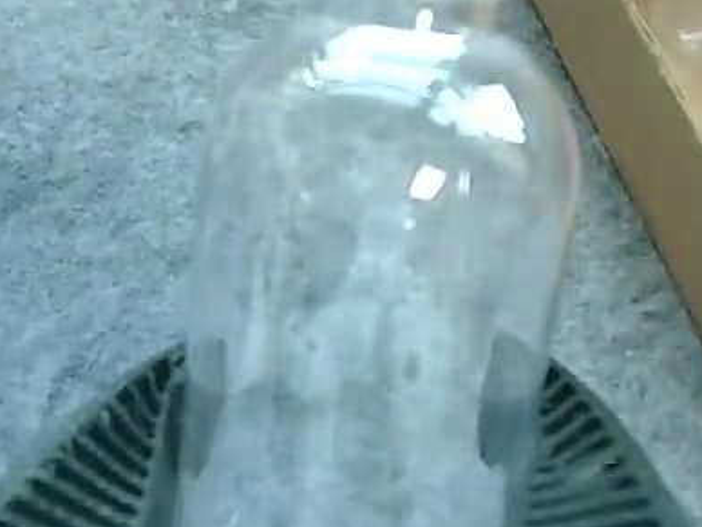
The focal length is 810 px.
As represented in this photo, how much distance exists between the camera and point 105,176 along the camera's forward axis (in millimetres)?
211

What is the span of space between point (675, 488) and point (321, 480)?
0.289 ft

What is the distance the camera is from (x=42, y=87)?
0.225 m

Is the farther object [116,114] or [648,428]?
[116,114]

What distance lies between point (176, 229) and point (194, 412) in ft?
0.257

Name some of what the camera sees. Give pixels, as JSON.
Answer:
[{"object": "uncapped bottle", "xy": [380, 154]}]

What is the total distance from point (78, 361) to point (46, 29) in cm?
10.7

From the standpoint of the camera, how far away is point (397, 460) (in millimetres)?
128

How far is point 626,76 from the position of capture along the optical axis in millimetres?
198

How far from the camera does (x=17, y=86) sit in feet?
0.738

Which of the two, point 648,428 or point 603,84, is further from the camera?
point 603,84

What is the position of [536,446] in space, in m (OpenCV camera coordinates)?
(0.029, 0.029, 0.133)

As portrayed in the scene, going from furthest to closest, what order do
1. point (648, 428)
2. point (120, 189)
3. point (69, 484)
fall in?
1. point (120, 189)
2. point (648, 428)
3. point (69, 484)

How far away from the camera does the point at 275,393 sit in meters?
0.130

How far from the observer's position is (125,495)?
118 mm

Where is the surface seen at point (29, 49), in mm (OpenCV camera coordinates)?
(-94, -63, 231)

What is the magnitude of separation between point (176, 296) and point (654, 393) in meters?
0.111

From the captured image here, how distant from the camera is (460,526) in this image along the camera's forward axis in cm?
12.9
